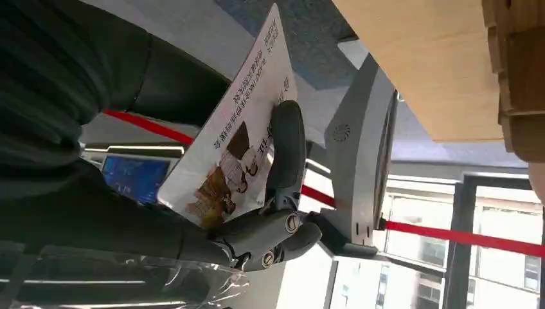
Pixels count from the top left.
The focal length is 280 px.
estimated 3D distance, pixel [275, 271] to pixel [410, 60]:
3.02m
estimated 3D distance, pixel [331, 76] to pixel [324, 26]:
0.48m
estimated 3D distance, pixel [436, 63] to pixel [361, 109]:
0.99m
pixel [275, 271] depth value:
3.01m
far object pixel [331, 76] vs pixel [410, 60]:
Pixel [331, 76]
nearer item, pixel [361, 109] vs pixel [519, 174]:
Pixel [361, 109]
